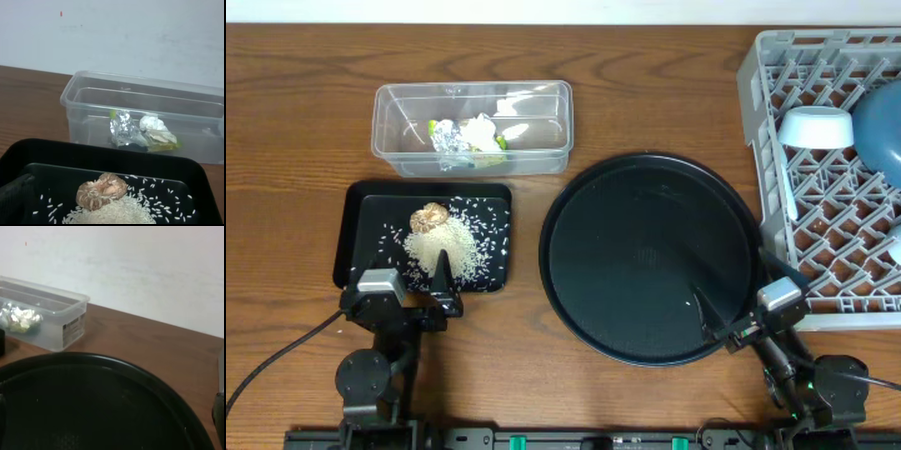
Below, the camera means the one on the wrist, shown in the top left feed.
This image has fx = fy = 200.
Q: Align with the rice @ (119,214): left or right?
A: Left!
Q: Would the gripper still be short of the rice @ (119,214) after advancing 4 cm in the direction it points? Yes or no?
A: Yes.
